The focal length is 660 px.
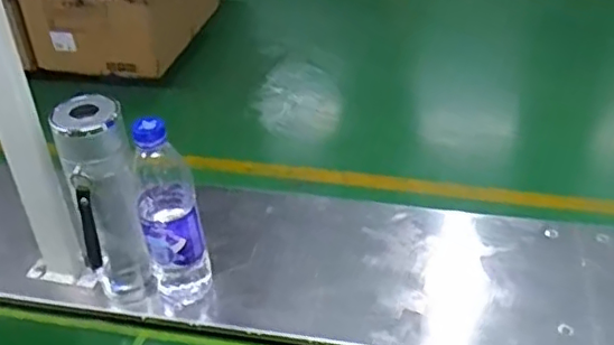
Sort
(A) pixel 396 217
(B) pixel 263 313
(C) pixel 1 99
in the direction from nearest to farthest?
(C) pixel 1 99
(B) pixel 263 313
(A) pixel 396 217

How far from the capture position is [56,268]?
2.681 feet

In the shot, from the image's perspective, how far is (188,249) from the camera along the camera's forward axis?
713 millimetres

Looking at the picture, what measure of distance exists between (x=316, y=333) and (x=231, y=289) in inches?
4.71

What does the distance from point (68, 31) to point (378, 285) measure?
2.324 meters

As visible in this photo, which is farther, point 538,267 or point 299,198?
point 299,198

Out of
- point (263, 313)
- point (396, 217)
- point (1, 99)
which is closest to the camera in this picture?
point (1, 99)

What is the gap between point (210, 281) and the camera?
784mm

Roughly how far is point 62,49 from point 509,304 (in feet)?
8.064

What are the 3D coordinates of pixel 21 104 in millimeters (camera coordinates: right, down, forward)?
(-299, -71, 690)

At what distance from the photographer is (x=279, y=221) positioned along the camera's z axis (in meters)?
0.888

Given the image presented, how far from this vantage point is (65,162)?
0.661 metres

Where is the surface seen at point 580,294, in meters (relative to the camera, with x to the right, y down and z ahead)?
(0.312, 0.138, 0.749)

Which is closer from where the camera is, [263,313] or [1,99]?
[1,99]

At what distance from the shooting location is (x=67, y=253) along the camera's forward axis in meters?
0.797

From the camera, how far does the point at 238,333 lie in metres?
0.736

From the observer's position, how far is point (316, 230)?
2.861 ft

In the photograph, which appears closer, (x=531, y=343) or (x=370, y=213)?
(x=531, y=343)

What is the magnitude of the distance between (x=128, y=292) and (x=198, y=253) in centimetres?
12.7

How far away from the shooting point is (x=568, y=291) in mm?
755

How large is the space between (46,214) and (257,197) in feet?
0.917

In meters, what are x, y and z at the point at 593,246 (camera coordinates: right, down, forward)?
(0.352, 0.092, 0.809)

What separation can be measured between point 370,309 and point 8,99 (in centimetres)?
45.9
